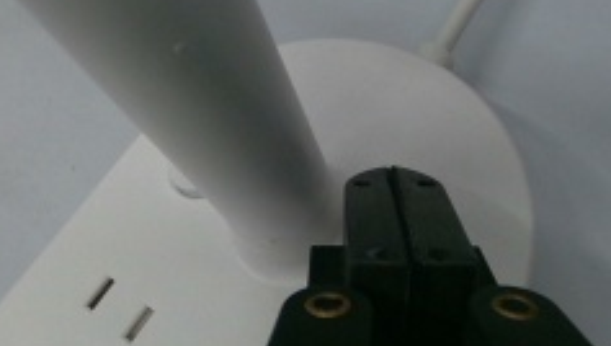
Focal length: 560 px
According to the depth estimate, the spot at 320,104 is 5.4 inches from the camera.
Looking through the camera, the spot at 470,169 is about 4.7 inches away.
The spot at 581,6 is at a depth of 6.5 inches.
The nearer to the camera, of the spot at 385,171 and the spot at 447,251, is the spot at 447,251.
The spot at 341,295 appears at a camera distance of 2.7 inches.
